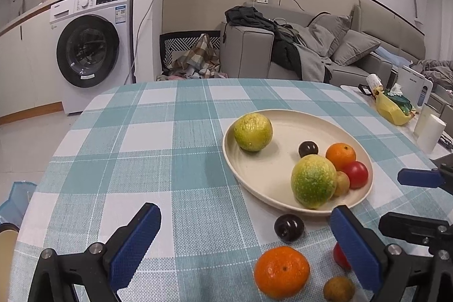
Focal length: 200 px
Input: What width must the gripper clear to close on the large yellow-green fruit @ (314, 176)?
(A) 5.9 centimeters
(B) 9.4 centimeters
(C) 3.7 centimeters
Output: A
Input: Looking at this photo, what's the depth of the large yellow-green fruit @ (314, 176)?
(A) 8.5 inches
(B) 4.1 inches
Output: A
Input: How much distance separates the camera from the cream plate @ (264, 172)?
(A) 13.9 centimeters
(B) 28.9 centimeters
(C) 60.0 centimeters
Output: B
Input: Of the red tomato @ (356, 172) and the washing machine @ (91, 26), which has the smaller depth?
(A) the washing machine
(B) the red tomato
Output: B
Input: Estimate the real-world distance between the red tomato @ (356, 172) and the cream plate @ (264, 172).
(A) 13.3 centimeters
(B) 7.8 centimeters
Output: A
